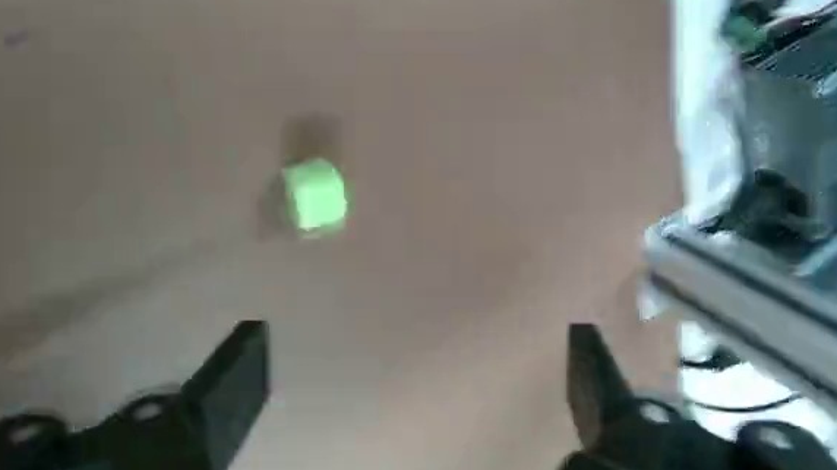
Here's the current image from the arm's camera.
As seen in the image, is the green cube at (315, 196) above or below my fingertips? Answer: above
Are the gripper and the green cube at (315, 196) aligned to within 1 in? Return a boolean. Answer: false
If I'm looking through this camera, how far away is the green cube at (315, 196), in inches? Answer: about 9 in
